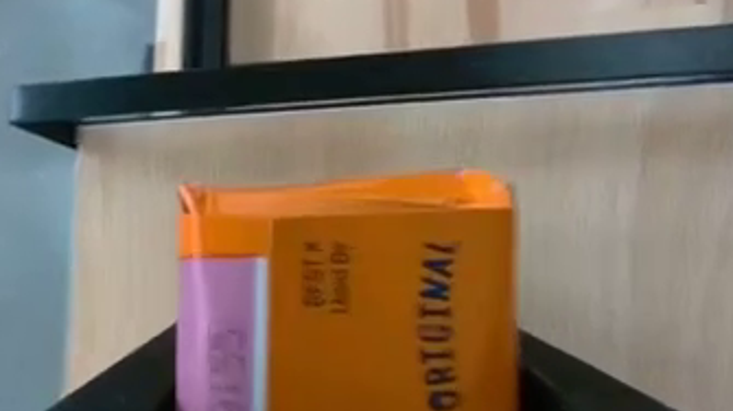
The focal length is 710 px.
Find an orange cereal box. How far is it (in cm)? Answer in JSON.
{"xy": [346, 401], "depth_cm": 7.7}
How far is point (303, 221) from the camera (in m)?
0.077
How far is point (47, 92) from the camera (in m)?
0.201
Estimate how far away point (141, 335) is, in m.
0.214
